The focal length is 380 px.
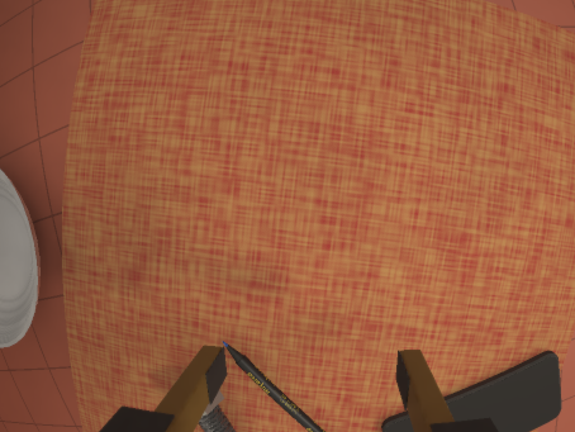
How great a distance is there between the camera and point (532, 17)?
0.197 metres

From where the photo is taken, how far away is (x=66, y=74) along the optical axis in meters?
0.231

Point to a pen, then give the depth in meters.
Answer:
(285, 402), 0.231 meters

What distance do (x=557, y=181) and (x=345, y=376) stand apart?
0.648 feet

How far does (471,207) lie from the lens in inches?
8.48

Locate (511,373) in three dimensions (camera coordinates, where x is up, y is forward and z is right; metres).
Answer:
(-0.111, 0.217, 0.156)

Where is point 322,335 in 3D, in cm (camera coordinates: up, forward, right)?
(-7.6, 23.2, 2.2)

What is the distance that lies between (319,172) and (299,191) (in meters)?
0.016

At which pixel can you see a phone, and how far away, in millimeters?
(493,397), 218 millimeters

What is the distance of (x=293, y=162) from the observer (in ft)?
0.730

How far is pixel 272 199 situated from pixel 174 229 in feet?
0.218

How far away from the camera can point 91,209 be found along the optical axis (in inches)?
9.34

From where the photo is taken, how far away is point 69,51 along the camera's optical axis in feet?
0.751

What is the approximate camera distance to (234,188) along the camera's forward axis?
227 millimetres

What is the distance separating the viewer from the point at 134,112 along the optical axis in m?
0.228

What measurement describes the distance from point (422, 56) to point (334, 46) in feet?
0.178
